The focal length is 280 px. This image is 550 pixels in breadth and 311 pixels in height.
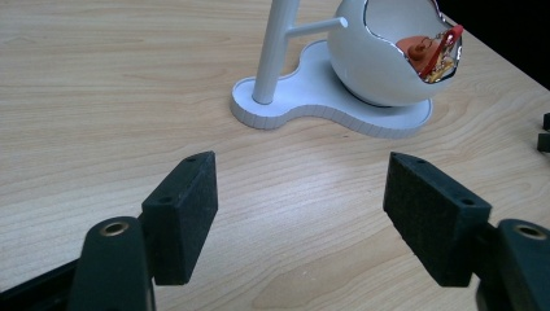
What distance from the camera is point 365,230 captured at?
0.22 m

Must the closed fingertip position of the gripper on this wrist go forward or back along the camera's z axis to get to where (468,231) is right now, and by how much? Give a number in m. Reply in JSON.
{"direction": "back", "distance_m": 0.045}

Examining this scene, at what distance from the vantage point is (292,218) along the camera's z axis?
0.21 meters

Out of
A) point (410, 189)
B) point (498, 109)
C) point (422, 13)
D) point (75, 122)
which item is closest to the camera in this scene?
point (410, 189)

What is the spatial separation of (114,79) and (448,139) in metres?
0.36

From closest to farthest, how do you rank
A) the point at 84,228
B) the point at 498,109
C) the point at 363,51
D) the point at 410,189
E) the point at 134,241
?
1. the point at 134,241
2. the point at 410,189
3. the point at 84,228
4. the point at 363,51
5. the point at 498,109

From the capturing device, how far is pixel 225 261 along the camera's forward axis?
0.591ft

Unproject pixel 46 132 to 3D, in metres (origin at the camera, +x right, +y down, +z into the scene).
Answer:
(-0.168, -0.016, 0.205)

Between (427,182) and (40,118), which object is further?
(40,118)

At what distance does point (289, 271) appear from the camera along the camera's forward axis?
0.611 ft

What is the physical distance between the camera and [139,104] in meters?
0.24

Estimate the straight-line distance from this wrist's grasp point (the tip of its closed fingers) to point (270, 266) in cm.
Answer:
10.0

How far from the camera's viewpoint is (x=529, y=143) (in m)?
0.36

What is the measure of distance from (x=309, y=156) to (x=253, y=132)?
0.06 metres

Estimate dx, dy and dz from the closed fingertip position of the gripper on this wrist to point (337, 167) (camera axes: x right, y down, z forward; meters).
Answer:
(0.047, 0.005, 0.142)

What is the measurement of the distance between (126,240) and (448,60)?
0.28 meters

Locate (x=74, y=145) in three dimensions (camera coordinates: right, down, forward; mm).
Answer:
(-146, -7, 204)

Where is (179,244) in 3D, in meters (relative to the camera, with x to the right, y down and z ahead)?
(-0.023, 0.022, 0.070)

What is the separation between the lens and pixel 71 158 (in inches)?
7.78

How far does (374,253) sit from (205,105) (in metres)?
0.19

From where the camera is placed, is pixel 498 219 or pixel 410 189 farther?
pixel 498 219

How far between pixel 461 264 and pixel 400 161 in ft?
0.11

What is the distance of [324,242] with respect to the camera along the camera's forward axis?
0.20 metres

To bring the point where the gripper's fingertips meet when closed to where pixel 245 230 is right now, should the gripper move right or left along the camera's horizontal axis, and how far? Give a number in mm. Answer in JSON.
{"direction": "left", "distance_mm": 30}

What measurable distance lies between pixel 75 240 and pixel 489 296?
0.20 meters

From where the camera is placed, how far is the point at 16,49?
0.25 meters

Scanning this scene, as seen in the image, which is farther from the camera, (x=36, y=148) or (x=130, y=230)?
(x=36, y=148)
